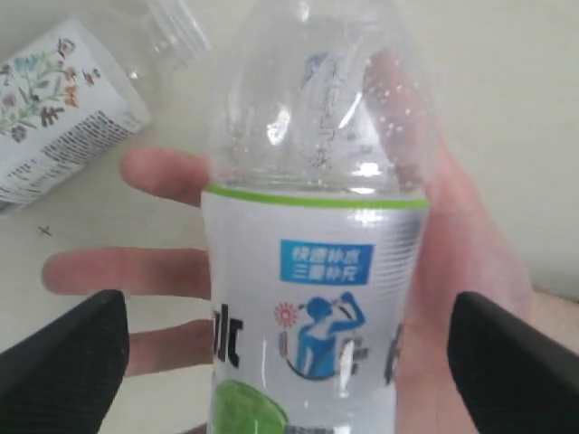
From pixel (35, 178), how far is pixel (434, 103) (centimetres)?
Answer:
24.8 centimetres
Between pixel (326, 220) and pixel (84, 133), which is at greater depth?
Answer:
pixel (84, 133)
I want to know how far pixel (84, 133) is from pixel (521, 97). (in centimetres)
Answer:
26.6 centimetres
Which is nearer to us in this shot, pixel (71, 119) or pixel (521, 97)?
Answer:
pixel (71, 119)
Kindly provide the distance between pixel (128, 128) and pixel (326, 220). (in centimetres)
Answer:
21.8 centimetres
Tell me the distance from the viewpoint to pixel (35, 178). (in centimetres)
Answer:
26.3 centimetres
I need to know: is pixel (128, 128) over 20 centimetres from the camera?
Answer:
yes
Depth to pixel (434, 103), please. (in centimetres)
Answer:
28.9 centimetres
